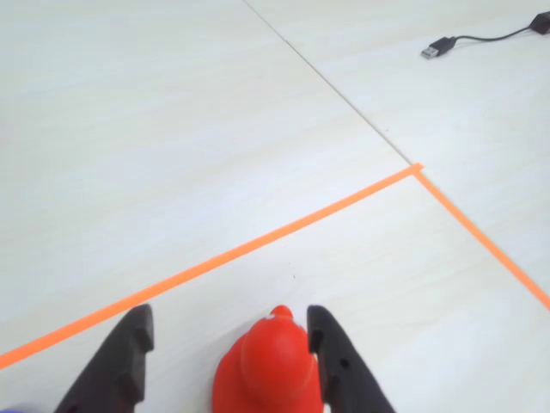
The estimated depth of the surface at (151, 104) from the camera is three hundred thirty-two millimetres.
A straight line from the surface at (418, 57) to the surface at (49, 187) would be five hundred millimetres long.
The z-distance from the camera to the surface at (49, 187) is two hundred sixty-one millimetres.
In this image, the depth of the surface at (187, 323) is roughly two hundred six millimetres.
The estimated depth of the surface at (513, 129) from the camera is three hundred sixty-one millimetres.
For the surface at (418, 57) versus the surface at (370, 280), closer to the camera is the surface at (370, 280).
